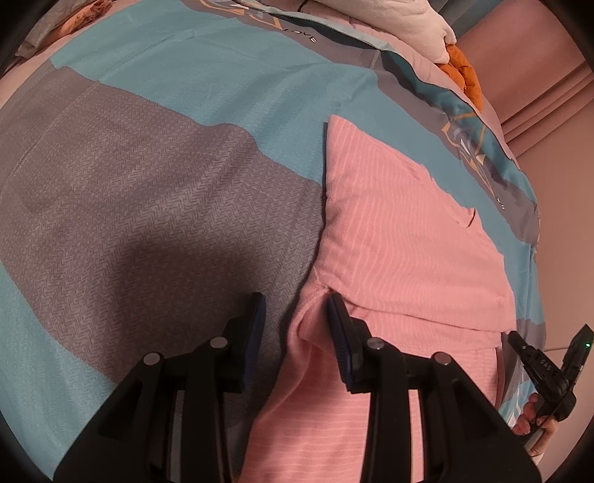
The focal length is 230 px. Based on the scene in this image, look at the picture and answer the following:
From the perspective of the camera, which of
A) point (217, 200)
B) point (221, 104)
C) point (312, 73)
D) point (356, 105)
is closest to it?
point (217, 200)

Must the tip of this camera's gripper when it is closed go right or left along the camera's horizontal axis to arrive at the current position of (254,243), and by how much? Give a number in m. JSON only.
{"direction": "left", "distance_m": 0.024}

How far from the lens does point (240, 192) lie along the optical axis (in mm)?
129

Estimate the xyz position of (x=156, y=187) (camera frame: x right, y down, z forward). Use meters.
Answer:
(-0.080, -0.031, 0.108)

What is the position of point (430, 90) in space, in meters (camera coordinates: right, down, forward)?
(0.273, -0.313, 0.331)

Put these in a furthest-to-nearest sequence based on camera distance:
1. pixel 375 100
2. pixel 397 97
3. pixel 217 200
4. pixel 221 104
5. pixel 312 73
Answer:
pixel 397 97 > pixel 375 100 > pixel 312 73 > pixel 221 104 > pixel 217 200

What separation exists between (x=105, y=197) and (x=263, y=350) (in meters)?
0.12

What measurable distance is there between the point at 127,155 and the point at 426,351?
10.02 inches

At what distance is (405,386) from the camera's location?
0.05 metres

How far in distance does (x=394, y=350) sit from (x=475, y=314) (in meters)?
0.20

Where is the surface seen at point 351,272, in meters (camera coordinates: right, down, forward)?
(0.030, 0.017, 0.125)

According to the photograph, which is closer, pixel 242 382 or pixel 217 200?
pixel 242 382

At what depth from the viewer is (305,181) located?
15.3 cm

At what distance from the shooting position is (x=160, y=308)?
0.09 m

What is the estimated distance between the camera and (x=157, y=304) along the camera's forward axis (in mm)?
91

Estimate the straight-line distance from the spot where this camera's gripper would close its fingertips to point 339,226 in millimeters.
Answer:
51

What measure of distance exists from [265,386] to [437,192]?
0.861ft

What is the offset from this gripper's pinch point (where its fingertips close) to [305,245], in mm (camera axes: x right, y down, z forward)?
(5, -33, 6)

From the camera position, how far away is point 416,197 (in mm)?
196

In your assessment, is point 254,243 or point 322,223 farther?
point 322,223

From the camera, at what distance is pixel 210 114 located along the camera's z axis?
0.14 meters

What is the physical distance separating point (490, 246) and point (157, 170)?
1.362 ft

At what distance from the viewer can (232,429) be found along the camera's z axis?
8.3 cm

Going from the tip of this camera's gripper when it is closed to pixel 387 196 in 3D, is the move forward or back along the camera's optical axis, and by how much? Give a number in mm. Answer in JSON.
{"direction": "forward", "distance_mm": 36}

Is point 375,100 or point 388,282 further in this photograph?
point 375,100

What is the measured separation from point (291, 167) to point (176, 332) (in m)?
0.12

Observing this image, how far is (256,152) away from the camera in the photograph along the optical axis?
0.14m
